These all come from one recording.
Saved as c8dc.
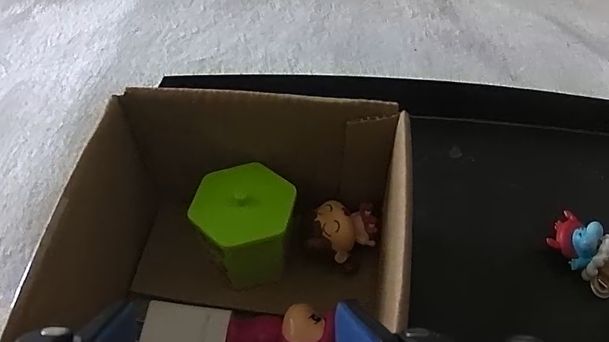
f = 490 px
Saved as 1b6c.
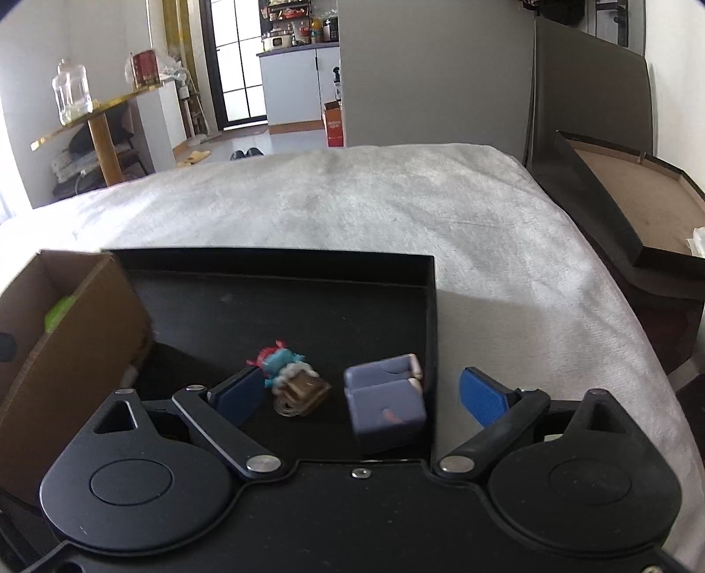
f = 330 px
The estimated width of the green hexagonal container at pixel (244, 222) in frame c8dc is 2.1 in.
